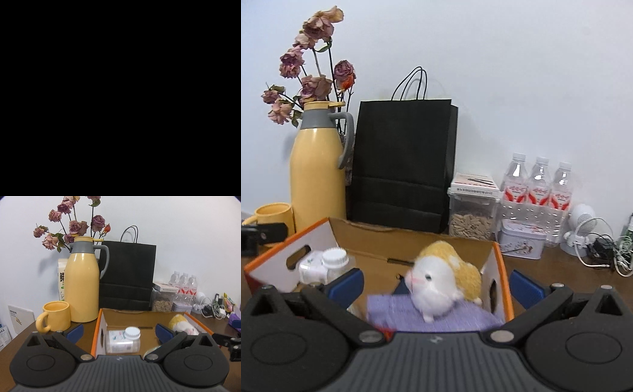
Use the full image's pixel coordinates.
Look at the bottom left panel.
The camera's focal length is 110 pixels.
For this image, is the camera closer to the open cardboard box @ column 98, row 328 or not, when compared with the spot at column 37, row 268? yes
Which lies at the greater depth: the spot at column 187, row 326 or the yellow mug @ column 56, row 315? yellow mug @ column 56, row 315
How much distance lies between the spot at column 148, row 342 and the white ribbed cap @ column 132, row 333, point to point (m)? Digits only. 0.097
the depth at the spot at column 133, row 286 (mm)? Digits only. 497
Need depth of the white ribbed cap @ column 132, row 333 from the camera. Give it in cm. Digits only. 25.5
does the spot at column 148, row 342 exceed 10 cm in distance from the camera yes
